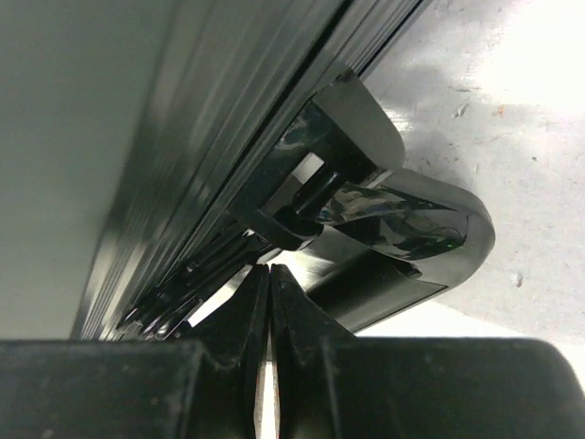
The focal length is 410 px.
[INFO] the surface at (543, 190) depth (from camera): 4.1 inches
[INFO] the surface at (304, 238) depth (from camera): 3.5 inches
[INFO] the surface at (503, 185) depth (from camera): 4.2 inches
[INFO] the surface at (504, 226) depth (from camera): 4.4 inches
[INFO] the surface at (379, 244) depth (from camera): 3.7 inches
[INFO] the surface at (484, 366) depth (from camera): 1.3 inches
